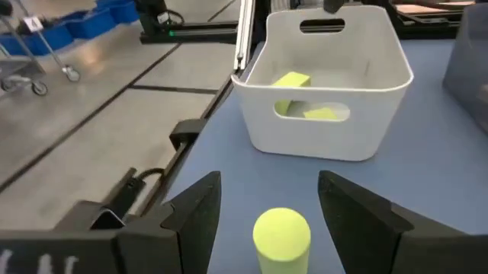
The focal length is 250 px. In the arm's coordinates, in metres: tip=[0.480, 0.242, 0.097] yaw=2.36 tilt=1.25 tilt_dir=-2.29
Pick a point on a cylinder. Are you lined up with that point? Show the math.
Cylinder: at (281, 233)
Spot straight below the gripper: (277, 223)
Offset right in the picture ≈ 0.002 m
Offset up in the picture ≈ -0.005 m
Picture right, in the arm's axes = (cos(yaw), sin(yaw)) = (cos(2.36), sin(2.36)) = (-0.710, 0.704)
Picture up, in the arm's axes = (-sin(yaw), cos(yaw)) = (-0.704, -0.710)
Move = offset right * picture right + offset up * picture up = 0.002 * (-0.710, 0.704) + (-0.005) * (-0.704, -0.710) = (0.002, 0.005) m
New position = tip + move = (0.480, 0.242) + (0.002, 0.005) = (0.482, 0.247) m
Distance to move = sqrt(0.002^2 + 0.005^2) = 0.005 m
Lined up (within 0.02 m)? 0.005 < 0.02, so yes
